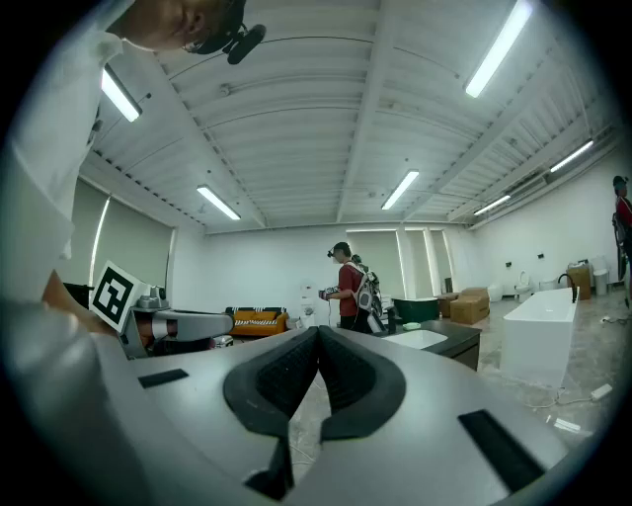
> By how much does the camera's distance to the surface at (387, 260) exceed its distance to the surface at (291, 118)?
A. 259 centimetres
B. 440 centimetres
A
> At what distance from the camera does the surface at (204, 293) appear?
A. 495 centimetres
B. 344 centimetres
B
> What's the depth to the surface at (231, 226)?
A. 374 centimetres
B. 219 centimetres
A
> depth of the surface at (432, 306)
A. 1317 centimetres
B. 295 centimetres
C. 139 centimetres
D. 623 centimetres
B
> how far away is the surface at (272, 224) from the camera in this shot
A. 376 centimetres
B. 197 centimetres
A
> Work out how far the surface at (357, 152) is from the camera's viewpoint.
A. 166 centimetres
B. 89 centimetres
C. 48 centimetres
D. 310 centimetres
A
